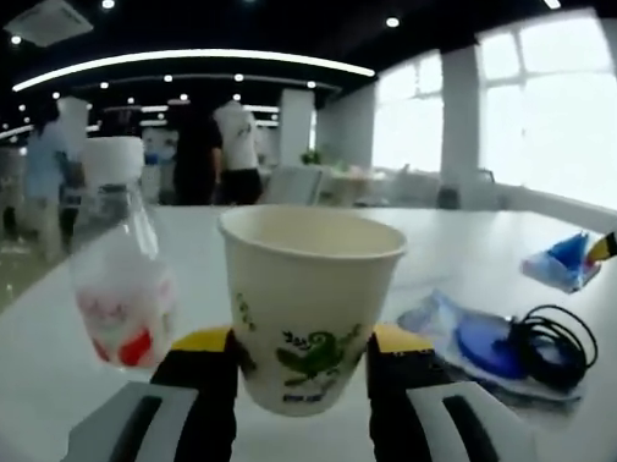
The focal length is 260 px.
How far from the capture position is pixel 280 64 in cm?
421.1

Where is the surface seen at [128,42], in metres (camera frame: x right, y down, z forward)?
(-2.636, -2.757, 2.339)

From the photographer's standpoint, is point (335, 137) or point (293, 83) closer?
point (293, 83)

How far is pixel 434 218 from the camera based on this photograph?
0.89m

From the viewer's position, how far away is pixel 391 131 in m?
3.92

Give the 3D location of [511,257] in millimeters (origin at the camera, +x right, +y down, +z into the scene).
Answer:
(487, 70, 479)

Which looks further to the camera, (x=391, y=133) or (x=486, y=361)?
(x=391, y=133)

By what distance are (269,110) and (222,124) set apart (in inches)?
133.11

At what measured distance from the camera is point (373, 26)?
2.71 meters

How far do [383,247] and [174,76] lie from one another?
5.49 meters

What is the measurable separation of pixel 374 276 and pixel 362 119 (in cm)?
527.2

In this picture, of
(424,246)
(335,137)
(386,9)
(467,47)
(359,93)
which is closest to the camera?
(424,246)

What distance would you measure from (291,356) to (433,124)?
367.9 cm

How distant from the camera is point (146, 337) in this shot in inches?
3.79

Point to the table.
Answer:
(32, 359)

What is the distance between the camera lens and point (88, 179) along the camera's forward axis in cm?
8.2

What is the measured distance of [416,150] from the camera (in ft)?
11.15

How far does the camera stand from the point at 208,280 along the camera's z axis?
333mm
